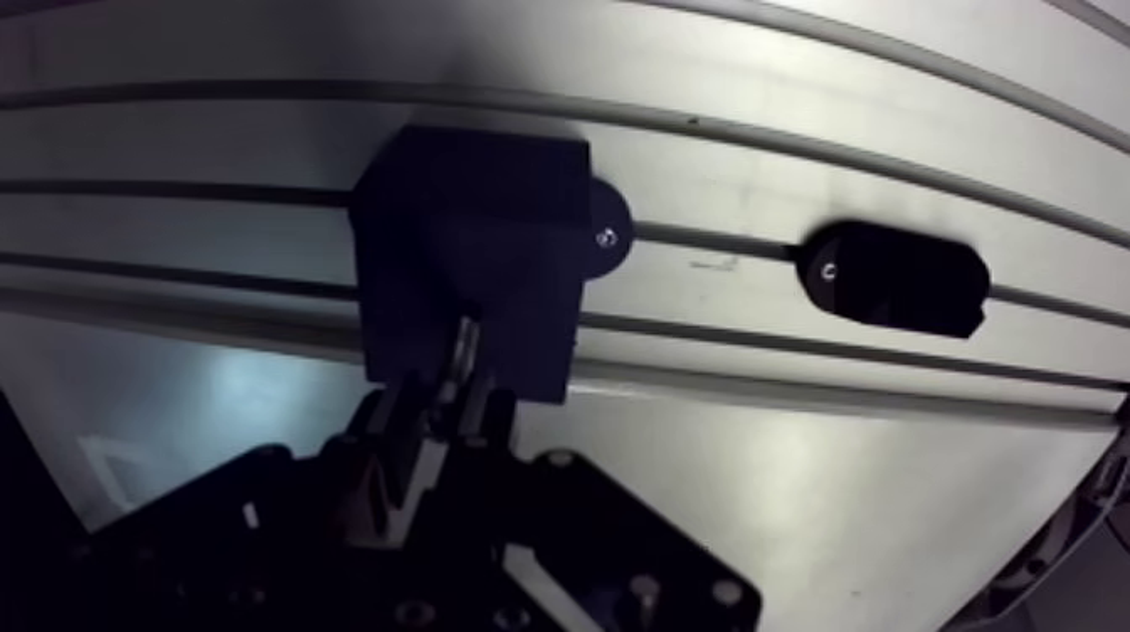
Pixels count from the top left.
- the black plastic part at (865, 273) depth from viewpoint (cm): 25.7
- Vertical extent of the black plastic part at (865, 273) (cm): 3.0
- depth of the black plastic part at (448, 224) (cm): 19.2
